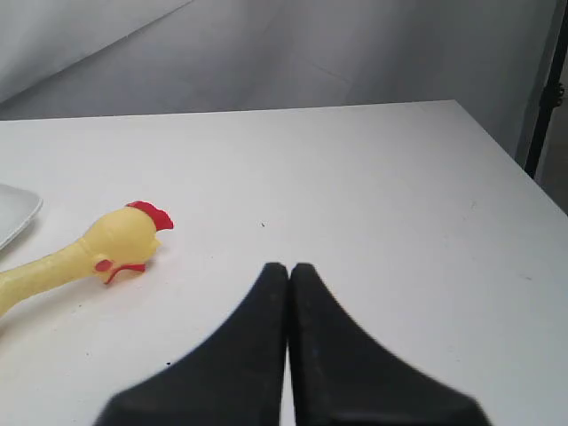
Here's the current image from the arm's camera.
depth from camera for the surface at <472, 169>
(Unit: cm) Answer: 50.3 centimeters
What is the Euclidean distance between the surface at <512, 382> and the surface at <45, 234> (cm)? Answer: 41.0 centimeters
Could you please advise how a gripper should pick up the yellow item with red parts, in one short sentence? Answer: Grip it gently around its body and lift it slowly, as it looks soft and may bend.
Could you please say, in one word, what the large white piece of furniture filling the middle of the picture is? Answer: Table
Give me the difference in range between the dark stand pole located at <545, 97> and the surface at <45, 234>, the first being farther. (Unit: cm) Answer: 34.5 centimeters
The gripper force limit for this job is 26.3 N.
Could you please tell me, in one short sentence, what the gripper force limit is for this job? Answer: The gripper force limit is 26.3 N.
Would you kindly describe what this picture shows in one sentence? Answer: A yellow toy chicken with red details lies on the left of a white table, beside a partly visible white dish-like object, with a dark gripper at the bottom and a dark pole at the right edge.
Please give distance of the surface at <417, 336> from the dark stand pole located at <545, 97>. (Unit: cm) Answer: 63.8 centimeters
